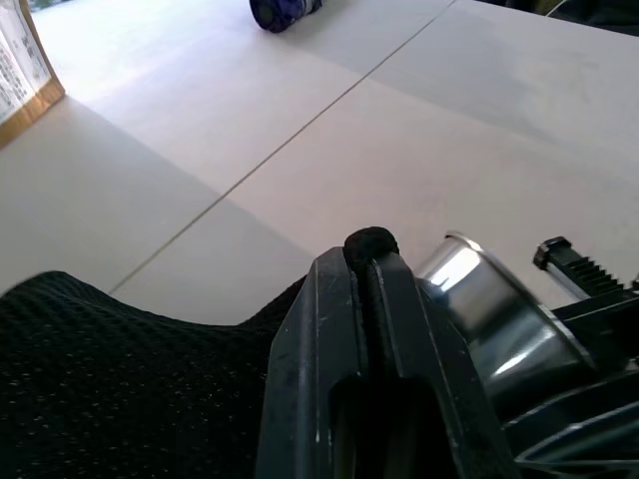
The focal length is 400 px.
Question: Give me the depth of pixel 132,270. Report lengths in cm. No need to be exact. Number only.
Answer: 22

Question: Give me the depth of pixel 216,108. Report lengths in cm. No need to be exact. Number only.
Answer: 32

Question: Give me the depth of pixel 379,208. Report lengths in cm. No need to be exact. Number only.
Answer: 26

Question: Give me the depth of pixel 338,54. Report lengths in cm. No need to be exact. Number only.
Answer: 39

